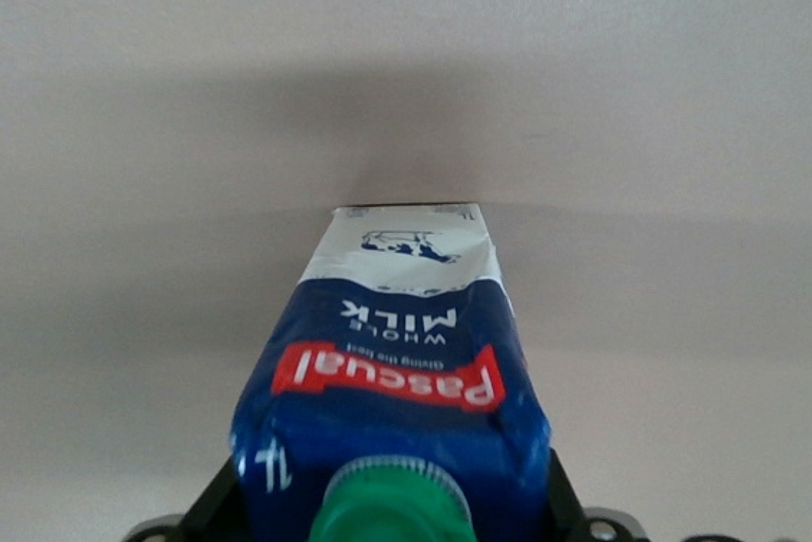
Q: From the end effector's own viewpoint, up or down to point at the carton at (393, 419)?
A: up
